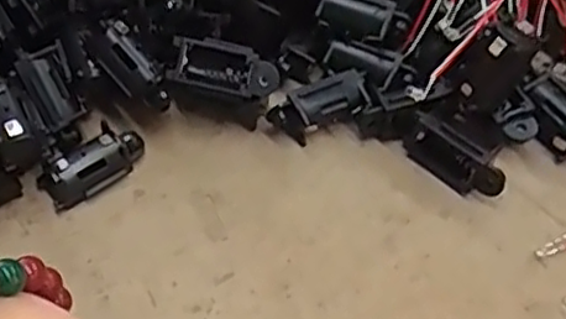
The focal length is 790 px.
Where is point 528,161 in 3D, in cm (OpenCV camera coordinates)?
(8.4, 0.1, 27.5)

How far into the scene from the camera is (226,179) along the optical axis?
0.881 feet

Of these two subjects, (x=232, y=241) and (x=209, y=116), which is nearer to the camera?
(x=232, y=241)

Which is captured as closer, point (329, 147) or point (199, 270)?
point (199, 270)

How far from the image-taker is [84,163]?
256 mm

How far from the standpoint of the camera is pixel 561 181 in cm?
27.3

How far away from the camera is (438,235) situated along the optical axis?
259 millimetres

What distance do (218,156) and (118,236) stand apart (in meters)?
0.046

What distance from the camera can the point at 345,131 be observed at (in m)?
0.281

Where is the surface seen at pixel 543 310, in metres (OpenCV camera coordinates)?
(0.080, 0.047, 0.247)

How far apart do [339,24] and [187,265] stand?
0.100 meters

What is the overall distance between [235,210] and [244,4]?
0.071 meters

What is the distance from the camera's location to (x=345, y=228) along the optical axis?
0.258m

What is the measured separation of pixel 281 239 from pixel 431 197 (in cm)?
5.4

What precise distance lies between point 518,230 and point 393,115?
2.20 inches

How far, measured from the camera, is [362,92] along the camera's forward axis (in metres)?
0.275

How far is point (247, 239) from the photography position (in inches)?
10.07

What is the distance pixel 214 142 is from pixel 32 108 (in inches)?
2.48

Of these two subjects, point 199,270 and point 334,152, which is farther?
point 334,152

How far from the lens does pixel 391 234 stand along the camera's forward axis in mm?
257

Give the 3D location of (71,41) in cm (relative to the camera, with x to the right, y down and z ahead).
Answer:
(-7.2, -4.0, 26.4)
